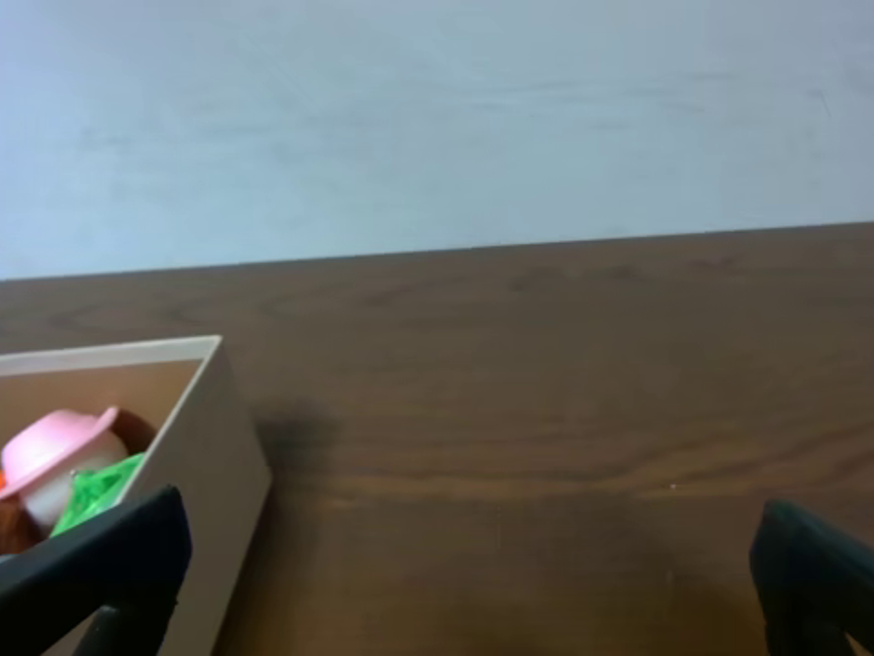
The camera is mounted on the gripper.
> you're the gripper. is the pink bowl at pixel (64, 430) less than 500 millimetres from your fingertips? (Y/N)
Y
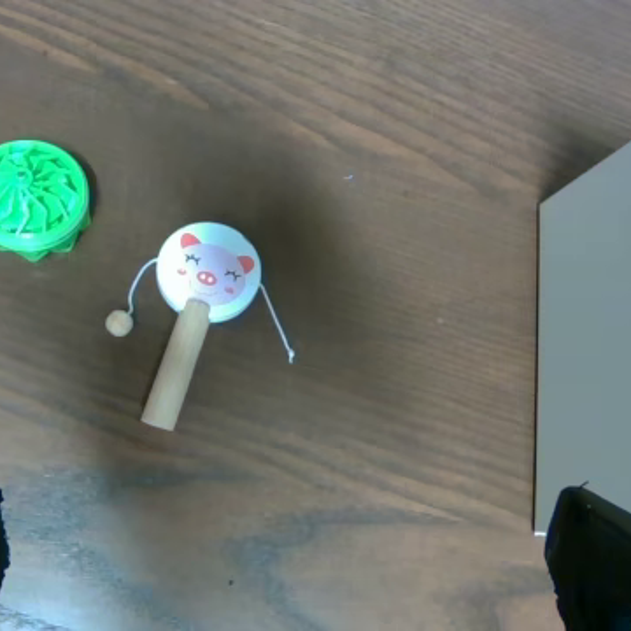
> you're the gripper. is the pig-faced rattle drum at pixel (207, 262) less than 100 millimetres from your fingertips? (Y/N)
N
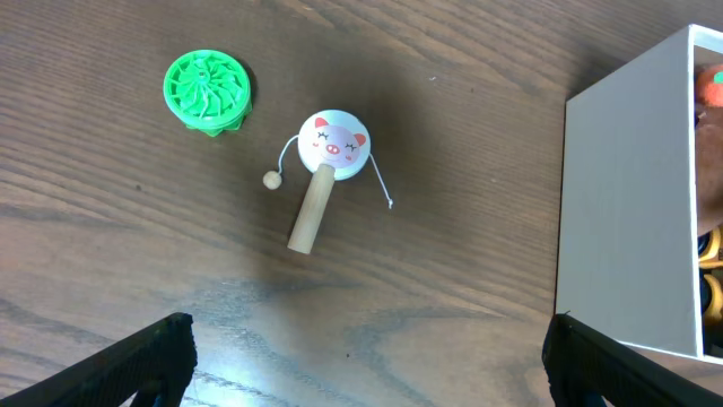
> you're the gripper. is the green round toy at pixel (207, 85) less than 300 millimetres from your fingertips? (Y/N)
Y
